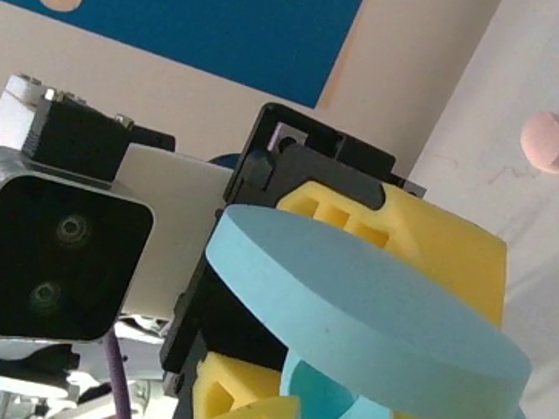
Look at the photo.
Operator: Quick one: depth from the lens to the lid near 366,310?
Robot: About 3.0 inches.
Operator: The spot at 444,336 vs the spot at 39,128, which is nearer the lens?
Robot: The spot at 444,336.
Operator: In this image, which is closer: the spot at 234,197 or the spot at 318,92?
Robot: The spot at 234,197.
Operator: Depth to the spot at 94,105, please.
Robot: About 27.8 inches.
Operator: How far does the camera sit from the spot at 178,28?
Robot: About 26.5 inches.
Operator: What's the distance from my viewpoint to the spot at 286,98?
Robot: About 28.7 inches.
